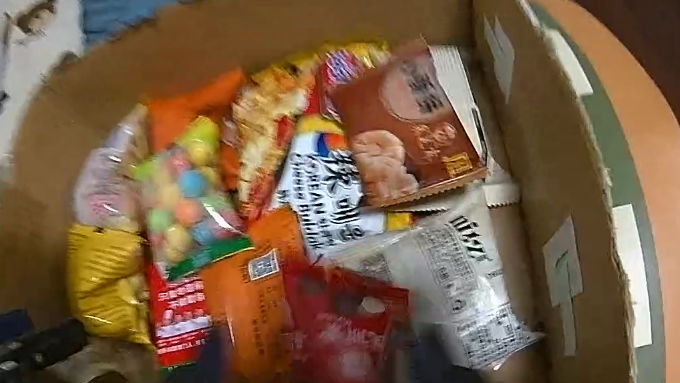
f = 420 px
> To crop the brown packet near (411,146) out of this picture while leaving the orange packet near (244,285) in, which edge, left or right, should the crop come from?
Right.
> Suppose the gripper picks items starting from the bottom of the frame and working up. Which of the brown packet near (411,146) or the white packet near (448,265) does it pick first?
The white packet.
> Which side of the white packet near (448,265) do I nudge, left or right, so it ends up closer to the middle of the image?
Right.
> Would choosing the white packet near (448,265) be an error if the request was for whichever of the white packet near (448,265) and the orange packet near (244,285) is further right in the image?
No.
